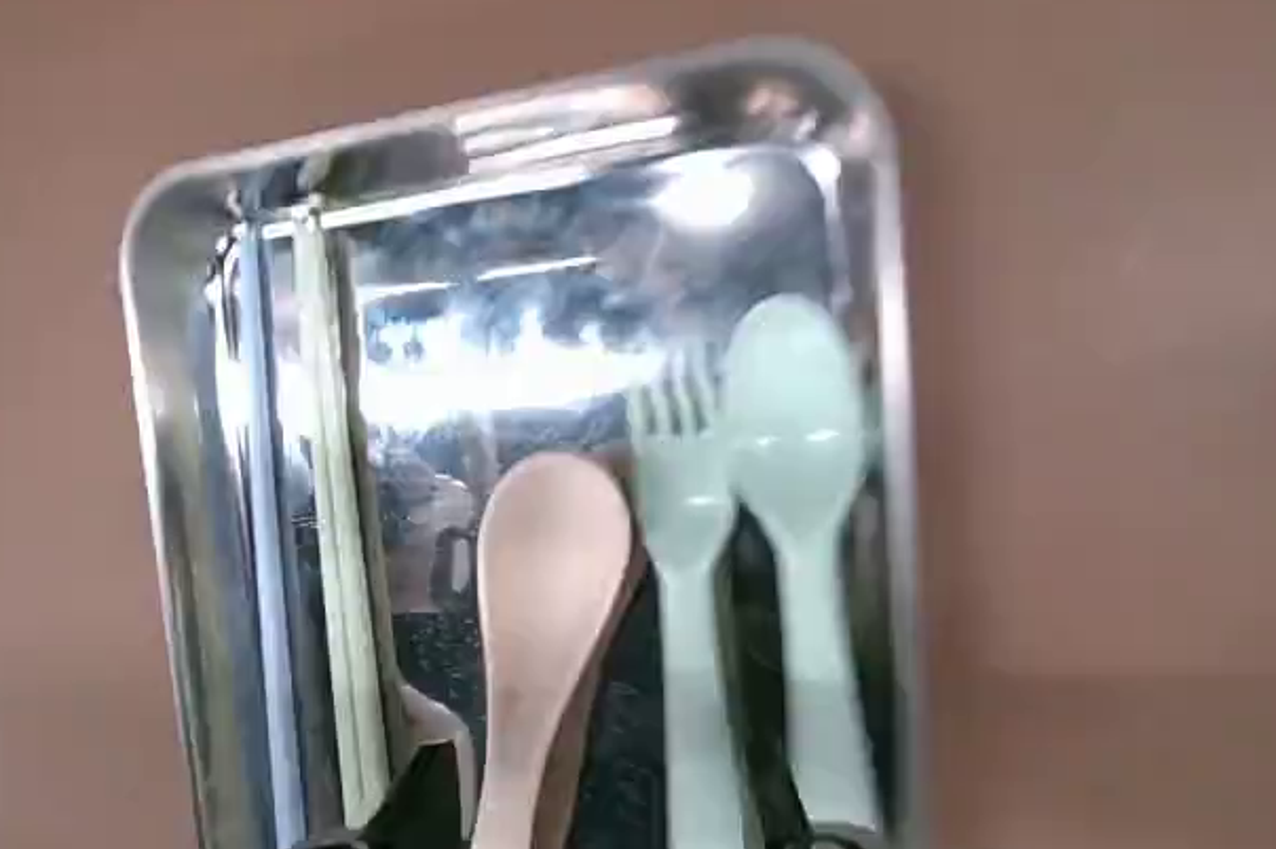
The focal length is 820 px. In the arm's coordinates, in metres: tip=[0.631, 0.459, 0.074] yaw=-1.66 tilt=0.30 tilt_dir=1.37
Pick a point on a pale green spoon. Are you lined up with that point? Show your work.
Pale green spoon: at (805, 520)
Spot straight below the gripper: (680, 678)
Offset right in the image: about 0.030 m
Offset up in the image: about 0.042 m
Image right, in the arm's axes = (cos(yaw), sin(yaw)) = (cos(-1.66), sin(-1.66)) = (-0.089, -0.996)
Image up, in the arm's axes = (-sin(yaw), cos(yaw)) = (0.996, -0.089)
Move = offset right * image right + offset up * image up = 0.030 * (-0.089, -0.996) + 0.042 * (0.996, -0.089) = (0.039, -0.034) m
Target = tip + move = (0.631, 0.459) + (0.039, -0.034) = (0.670, 0.425) m
Distance to move = sqrt(0.039^2 + (-0.034)^2) = 0.052 m
Lined up (within 0.02 m)? 0.052 >= 0.02, so no
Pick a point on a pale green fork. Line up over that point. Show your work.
Pale green fork: at (696, 689)
Spot straight below the gripper: (680, 678)
Offset right in the image: about 0.003 m
Offset up in the image: about -0.003 m
Image right, in the arm's axes = (cos(yaw), sin(yaw)) = (cos(-1.66), sin(-1.66)) = (-0.089, -0.996)
Image up, in the arm's axes = (-sin(yaw), cos(yaw)) = (0.996, -0.089)
Move = offset right * image right + offset up * image up = 0.003 * (-0.089, -0.996) + (-0.003) * (0.996, -0.089) = (-0.003, -0.003) m
Target = tip + move = (0.631, 0.459) + (-0.003, -0.003) = (0.628, 0.456) m
Distance to move = sqrt((-0.003)^2 + (-0.003)^2) = 0.004 m
Lined up already (within 0.02 m)? 0.004 < 0.02, so yes
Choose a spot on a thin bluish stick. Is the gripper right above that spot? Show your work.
Thin bluish stick: at (269, 552)
Spot straight below the gripper: (680, 678)
Offset right in the image: about -0.130 m
Offset up in the image: about 0.027 m
Image right, in the arm's axes = (cos(yaw), sin(yaw)) = (cos(-1.66), sin(-1.66)) = (-0.089, -0.996)
Image up, in the arm's axes = (-sin(yaw), cos(yaw)) = (0.996, -0.089)
Move = offset right * image right + offset up * image up = -0.130 * (-0.089, -0.996) + 0.027 * (0.996, -0.089) = (0.038, 0.127) m
Target = tip + move = (0.631, 0.459) + (0.038, 0.127) = (0.669, 0.586) m
Distance to move = sqrt(0.038^2 + 0.127^2) = 0.133 m
Lined up (within 0.02 m)? 0.133 >= 0.02, so no
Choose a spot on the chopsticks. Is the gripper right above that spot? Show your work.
Chopsticks: at (341, 541)
Spot straight below the gripper: (680, 678)
Offset right in the image: about -0.103 m
Offset up in the image: about 0.031 m
Image right, in the arm's axes = (cos(yaw), sin(yaw)) = (cos(-1.66), sin(-1.66)) = (-0.089, -0.996)
Image up, in the arm's axes = (-sin(yaw), cos(yaw)) = (0.996, -0.089)
Move = offset right * image right + offset up * image up = -0.103 * (-0.089, -0.996) + 0.031 * (0.996, -0.089) = (0.040, 0.100) m
Target = tip + move = (0.631, 0.459) + (0.040, 0.100) = (0.671, 0.559) m
Distance to move = sqrt(0.040^2 + 0.100^2) = 0.108 m
Lined up (within 0.02 m)? 0.108 >= 0.02, so no
